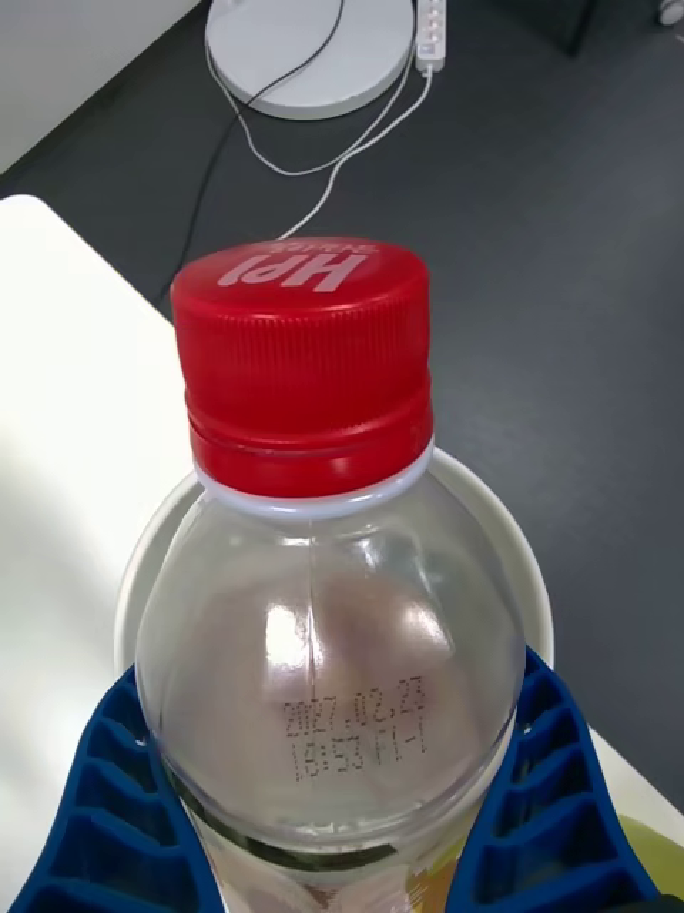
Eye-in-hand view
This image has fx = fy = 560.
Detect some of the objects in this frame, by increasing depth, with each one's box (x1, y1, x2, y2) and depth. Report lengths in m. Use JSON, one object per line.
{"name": "white bowl", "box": [114, 448, 554, 675], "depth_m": 0.272}
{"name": "white power strip", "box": [416, 0, 447, 71], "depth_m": 1.543}
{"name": "white round base", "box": [207, 0, 413, 120], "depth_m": 1.585}

